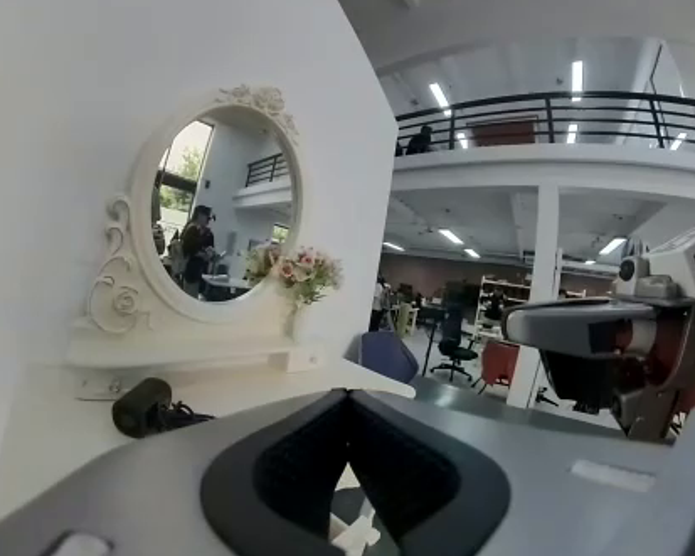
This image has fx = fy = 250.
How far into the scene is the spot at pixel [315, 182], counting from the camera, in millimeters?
Close to 861 mm.
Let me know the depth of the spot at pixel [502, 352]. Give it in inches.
107.8 in or so.
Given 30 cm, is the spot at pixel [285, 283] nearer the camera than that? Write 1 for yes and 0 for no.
0
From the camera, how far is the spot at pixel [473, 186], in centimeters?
It's about 253.7 cm away.
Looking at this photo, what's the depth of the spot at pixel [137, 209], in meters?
Estimated at 0.453 m.
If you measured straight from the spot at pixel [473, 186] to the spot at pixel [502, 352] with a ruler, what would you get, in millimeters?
~1981 mm
